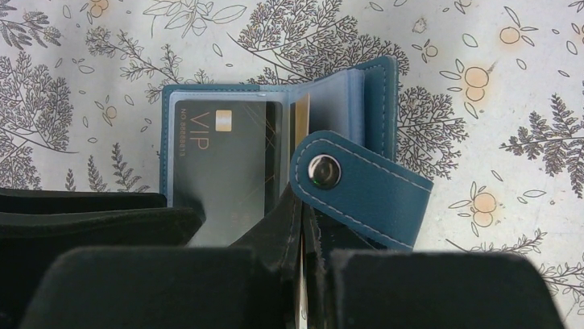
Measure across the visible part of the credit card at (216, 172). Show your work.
True size ≈ 5.6 cm
Edges: (172, 172), (278, 174)
Apparent size = √((278 - 172)² + (174 - 172)²) = 106 px
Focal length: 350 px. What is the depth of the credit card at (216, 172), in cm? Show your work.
Depth = focal length × true size / apparent size = 350 × 5.6 / 106 = 18.5 cm
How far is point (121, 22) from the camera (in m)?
0.20
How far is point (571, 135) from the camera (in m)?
0.16
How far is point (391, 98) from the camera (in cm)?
11.0
